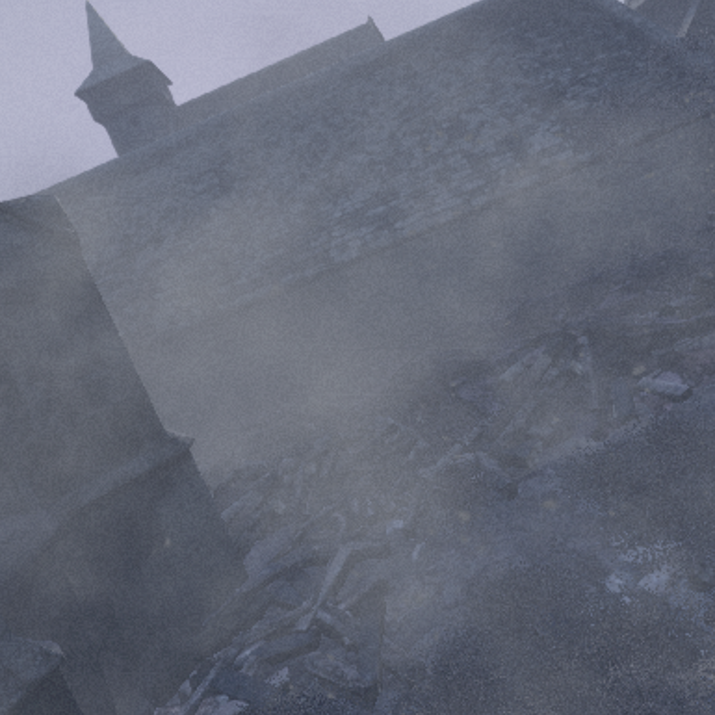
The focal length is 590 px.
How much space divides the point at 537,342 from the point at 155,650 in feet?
24.9

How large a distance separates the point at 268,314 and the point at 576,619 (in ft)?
39.4

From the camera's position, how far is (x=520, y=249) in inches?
622

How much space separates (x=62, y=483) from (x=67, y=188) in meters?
18.0

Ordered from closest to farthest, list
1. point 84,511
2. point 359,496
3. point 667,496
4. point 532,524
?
point 667,496 < point 84,511 < point 532,524 < point 359,496

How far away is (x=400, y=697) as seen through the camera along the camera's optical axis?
5.38 metres

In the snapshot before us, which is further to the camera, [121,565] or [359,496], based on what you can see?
[359,496]

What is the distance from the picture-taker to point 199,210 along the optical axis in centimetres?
1816

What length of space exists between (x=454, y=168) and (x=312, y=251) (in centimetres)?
461

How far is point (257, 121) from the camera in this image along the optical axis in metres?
20.0

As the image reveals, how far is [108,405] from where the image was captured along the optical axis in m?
6.43

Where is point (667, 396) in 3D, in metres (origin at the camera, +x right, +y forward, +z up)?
(4.15, 8.11, -0.47)

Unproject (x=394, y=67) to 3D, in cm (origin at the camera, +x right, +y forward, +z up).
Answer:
(128, 1942, 997)

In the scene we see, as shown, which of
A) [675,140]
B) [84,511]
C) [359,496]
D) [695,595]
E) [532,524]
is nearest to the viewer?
[695,595]

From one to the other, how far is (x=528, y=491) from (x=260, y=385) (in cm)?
1010

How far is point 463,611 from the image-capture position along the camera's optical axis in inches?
237

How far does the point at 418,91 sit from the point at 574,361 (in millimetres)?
12704

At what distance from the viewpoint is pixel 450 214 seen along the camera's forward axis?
606 inches

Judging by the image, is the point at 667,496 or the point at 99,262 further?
the point at 99,262

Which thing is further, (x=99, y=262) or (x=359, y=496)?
(x=99, y=262)

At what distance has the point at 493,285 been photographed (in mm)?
15975

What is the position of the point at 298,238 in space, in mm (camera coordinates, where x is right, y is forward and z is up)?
(-1664, 16370, 3406)

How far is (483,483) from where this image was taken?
7.64m
